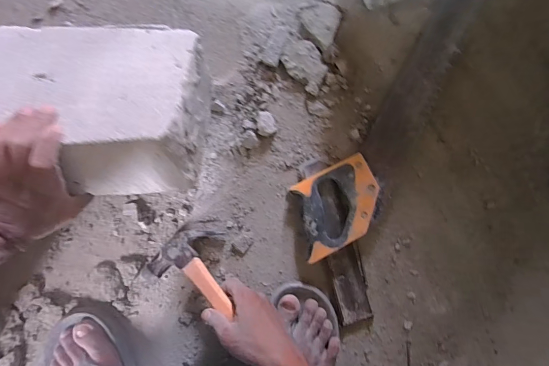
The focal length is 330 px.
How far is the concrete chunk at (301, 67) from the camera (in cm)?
52.3
